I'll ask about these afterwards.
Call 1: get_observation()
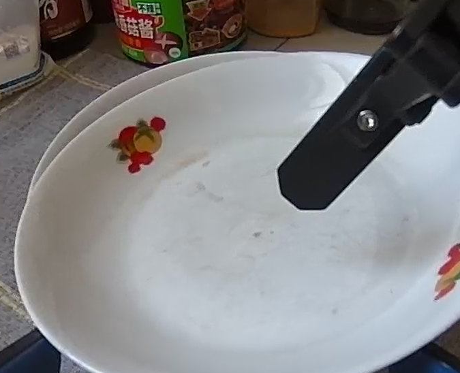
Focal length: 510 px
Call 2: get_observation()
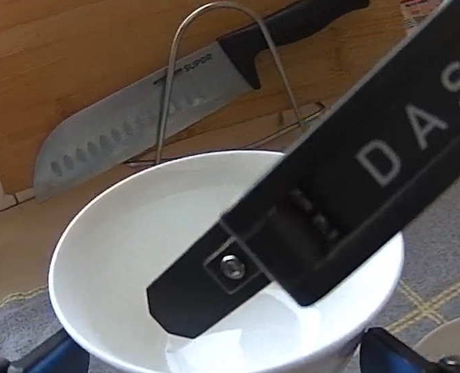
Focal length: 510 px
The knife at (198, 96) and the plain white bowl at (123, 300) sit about 226 mm from each other.
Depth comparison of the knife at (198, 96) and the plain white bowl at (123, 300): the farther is the knife.
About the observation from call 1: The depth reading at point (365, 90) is 117 mm.
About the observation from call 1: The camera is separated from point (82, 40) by 370 mm.
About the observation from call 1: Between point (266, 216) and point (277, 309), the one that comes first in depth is point (277, 309).
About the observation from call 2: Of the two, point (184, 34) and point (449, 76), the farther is point (184, 34).
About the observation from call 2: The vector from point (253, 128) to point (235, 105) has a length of 91 mm.
